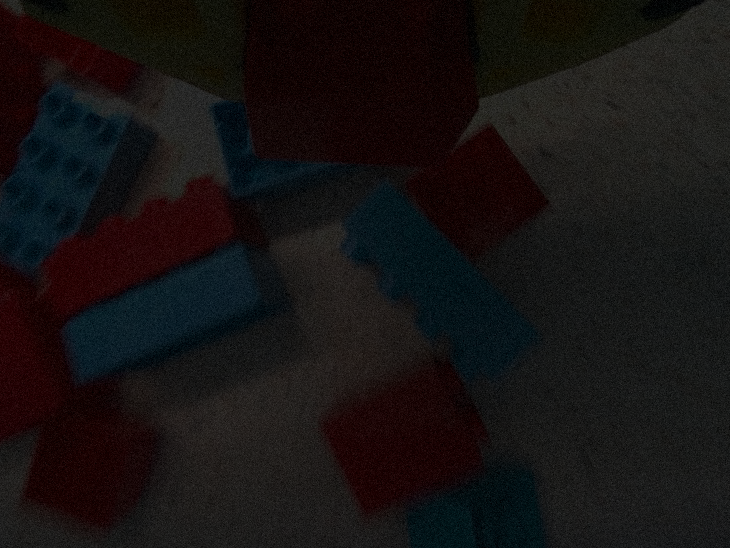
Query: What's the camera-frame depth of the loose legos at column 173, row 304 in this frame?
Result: It's roughly 15.6 centimeters from the lens.
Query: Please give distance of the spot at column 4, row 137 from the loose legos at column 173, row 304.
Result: I'd say 9.2 centimeters.
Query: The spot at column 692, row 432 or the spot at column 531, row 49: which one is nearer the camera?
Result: The spot at column 531, row 49 is closest.
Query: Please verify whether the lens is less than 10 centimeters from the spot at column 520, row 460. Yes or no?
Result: no
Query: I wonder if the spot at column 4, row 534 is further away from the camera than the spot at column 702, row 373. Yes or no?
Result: yes
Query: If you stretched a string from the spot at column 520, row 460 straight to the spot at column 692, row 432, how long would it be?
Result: Roughly 5.6 centimeters.
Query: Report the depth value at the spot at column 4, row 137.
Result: Roughly 17.7 centimeters.
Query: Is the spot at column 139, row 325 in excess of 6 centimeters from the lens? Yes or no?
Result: yes
